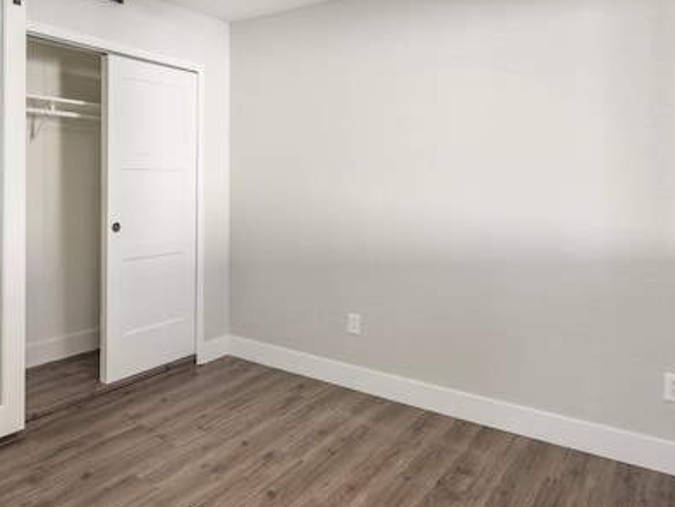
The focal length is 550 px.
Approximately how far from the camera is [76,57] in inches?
146

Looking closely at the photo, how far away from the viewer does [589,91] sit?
2.89 metres

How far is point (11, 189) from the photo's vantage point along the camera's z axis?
8.51 feet

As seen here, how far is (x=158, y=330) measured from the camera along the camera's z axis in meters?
3.71

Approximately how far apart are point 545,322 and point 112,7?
307cm

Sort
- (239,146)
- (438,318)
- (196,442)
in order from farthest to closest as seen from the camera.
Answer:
(239,146) → (438,318) → (196,442)

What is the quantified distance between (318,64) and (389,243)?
130 centimetres

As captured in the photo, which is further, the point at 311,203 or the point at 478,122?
the point at 311,203

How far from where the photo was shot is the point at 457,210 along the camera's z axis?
3.28 meters

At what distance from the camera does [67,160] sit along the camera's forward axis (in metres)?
3.78

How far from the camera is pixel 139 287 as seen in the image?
11.7 ft

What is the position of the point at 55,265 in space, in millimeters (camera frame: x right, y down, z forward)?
(-2056, 93, 3783)

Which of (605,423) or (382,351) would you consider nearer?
(605,423)

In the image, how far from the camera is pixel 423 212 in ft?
11.1

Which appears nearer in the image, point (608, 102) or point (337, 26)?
point (608, 102)

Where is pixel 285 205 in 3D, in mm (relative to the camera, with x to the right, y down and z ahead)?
(-378, -347, 3893)

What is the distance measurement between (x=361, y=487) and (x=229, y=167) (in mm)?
2501

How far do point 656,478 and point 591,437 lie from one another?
0.29 meters

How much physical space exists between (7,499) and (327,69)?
9.76 feet

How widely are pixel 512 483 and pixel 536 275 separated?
3.39 feet

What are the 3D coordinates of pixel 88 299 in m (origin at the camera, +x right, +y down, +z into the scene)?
(-1.92, 0.36, 4.05)

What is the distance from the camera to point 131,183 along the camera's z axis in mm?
3419

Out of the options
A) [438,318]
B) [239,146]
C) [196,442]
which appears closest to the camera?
[196,442]
